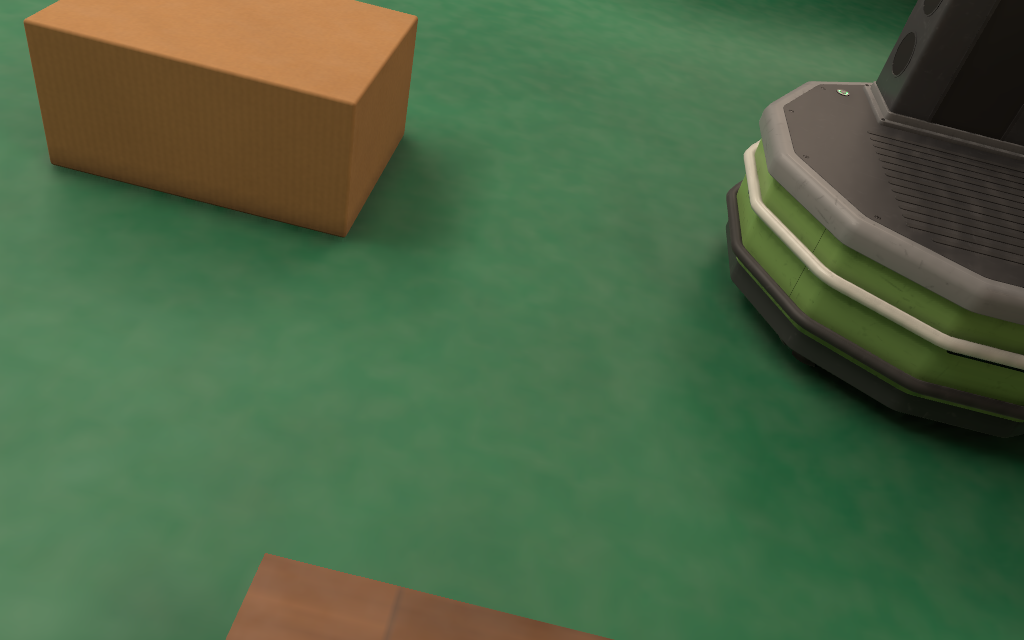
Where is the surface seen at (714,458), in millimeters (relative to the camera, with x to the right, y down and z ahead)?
(253, 173, 1015)

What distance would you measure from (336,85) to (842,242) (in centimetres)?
69.2

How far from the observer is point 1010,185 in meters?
1.176

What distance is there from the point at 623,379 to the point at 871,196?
0.402 metres

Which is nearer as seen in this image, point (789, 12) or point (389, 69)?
point (389, 69)

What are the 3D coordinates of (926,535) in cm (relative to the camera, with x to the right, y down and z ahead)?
(50.2, 26.1, 98.6)

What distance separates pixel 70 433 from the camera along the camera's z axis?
0.859 m

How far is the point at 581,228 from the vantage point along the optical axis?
135.5 centimetres

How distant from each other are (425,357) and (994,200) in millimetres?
812

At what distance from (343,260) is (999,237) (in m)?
0.878

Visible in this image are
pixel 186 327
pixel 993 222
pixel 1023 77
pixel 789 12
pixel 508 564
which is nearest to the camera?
pixel 508 564

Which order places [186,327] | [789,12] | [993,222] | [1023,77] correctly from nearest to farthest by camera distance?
[186,327]
[993,222]
[1023,77]
[789,12]

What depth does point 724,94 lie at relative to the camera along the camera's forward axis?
1917 millimetres

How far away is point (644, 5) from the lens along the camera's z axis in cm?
229.7

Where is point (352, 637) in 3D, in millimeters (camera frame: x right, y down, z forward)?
(-115, 229, 586)

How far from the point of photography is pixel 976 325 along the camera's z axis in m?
0.991

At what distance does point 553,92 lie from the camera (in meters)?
1.739

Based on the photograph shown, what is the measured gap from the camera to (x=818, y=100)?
128.4 cm

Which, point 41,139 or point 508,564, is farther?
point 41,139

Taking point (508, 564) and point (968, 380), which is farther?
point (968, 380)

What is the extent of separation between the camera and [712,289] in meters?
1.295

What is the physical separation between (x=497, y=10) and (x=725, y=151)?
0.735 metres

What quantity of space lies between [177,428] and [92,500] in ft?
0.378
